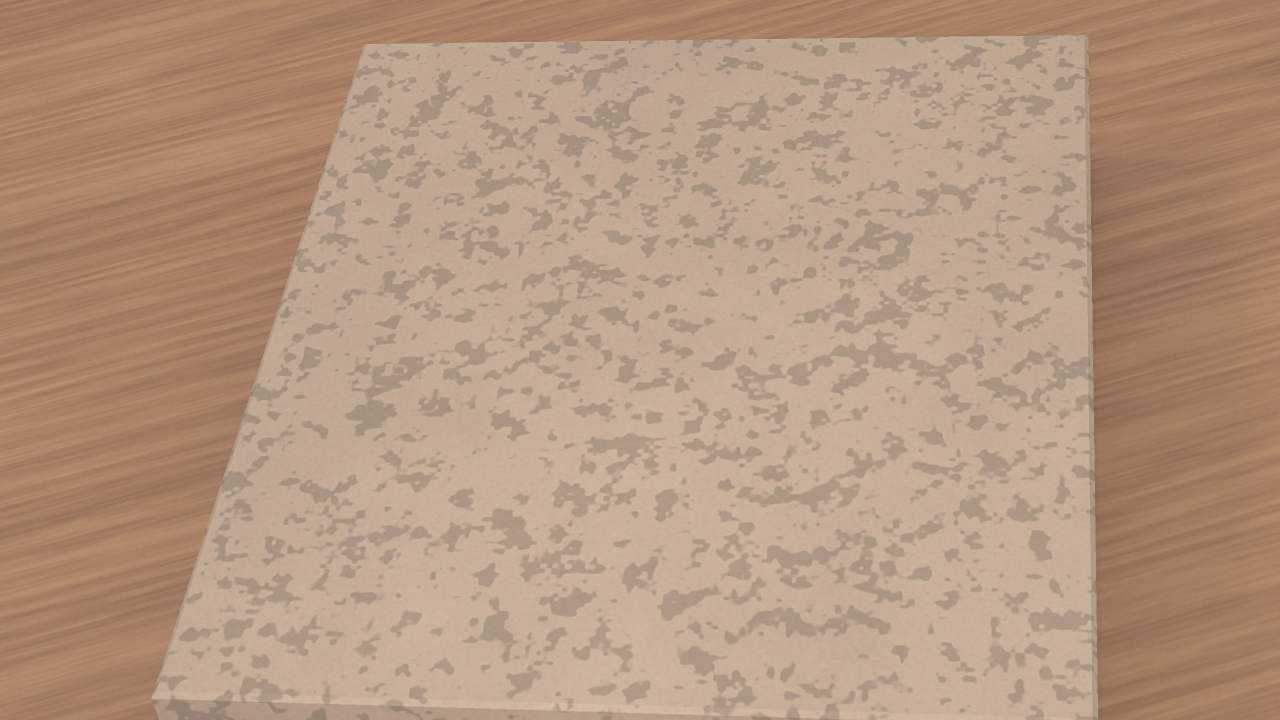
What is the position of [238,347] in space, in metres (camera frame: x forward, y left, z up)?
(0.484, 0.077, 0.002)

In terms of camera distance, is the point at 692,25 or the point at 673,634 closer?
the point at 673,634

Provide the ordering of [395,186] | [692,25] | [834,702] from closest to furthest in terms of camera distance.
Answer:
1. [834,702]
2. [395,186]
3. [692,25]

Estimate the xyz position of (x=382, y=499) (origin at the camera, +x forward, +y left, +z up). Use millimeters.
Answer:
(408, 42, -23)

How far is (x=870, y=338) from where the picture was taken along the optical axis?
42.4 centimetres

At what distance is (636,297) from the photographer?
438mm

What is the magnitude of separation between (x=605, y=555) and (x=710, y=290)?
6.2 cm

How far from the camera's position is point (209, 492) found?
17.97 inches

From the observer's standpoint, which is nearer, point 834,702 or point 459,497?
point 834,702

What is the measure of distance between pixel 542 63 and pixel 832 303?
0.09m

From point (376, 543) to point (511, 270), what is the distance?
6.6 cm

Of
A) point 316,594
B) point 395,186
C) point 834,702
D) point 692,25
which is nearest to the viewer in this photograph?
point 834,702

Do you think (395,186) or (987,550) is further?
(395,186)

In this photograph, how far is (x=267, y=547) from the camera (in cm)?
40.3

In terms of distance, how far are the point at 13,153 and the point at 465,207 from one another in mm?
128

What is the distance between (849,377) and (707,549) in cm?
4.3

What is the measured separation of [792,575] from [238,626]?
86 millimetres

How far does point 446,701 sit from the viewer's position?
1.236 ft

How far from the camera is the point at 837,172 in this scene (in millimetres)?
456

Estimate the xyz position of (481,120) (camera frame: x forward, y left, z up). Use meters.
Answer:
(0.478, 0.030, 0.045)

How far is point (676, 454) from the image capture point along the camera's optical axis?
40.9 cm

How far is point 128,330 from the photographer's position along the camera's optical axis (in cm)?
49.1

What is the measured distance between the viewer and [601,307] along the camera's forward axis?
0.44 metres
